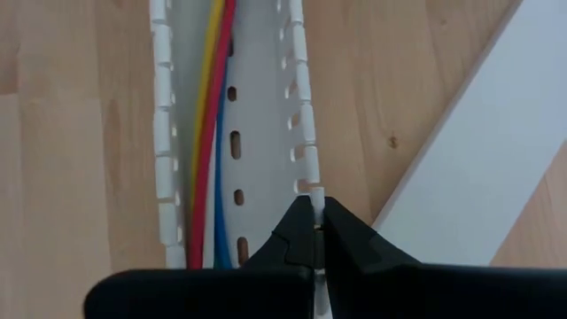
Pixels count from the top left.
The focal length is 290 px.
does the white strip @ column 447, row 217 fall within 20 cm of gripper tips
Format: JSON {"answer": true}
